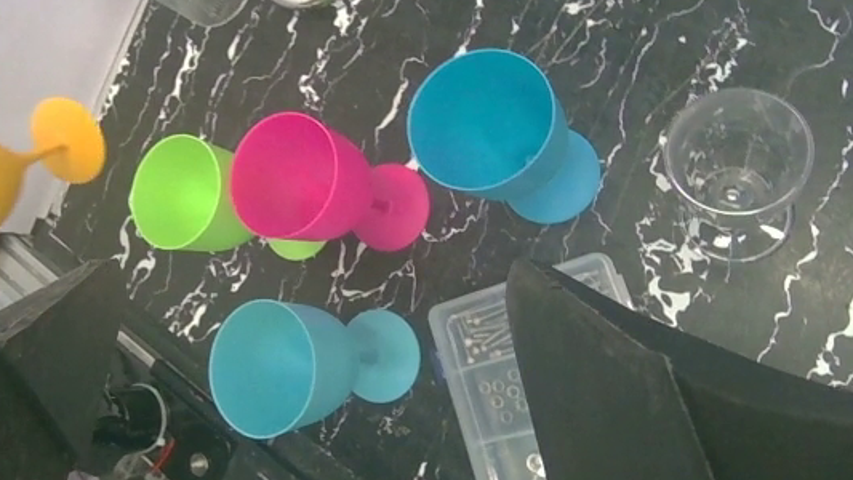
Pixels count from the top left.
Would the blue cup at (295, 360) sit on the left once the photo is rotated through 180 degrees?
No.
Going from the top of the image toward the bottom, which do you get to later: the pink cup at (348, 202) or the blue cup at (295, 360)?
The blue cup.
